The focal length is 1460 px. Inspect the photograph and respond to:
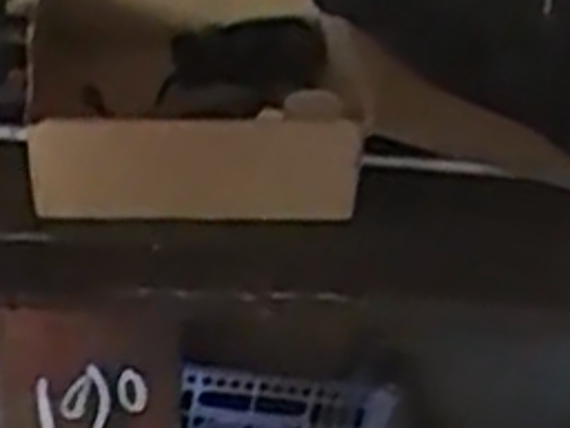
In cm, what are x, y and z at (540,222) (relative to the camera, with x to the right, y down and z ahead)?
(17.2, 0.7, 102.7)

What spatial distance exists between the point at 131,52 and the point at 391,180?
0.21 metres

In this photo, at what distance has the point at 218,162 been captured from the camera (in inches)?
36.13

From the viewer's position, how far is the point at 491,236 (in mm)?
1078

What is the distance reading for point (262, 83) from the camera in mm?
1063

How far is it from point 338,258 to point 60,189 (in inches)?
6.95

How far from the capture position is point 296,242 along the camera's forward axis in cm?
91.7

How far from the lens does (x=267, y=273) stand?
34.14 inches

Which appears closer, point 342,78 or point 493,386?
point 342,78

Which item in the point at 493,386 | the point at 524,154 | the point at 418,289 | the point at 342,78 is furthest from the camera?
the point at 493,386

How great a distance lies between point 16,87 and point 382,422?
26.66 inches

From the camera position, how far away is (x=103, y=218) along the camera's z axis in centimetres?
91.6

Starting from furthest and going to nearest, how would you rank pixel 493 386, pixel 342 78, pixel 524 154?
pixel 493 386
pixel 342 78
pixel 524 154

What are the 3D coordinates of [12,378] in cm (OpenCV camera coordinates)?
(-17.3, 10.4, 91.3)

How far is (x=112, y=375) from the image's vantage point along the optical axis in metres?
0.92

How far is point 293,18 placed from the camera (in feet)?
3.63

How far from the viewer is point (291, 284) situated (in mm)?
858

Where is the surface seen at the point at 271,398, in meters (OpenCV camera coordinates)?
(-0.014, 0.194, 1.540)

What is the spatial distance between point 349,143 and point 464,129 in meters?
0.10

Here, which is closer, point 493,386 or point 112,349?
point 112,349

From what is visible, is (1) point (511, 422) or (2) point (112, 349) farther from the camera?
(1) point (511, 422)

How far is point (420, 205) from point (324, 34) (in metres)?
0.14

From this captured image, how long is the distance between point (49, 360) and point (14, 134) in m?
0.18
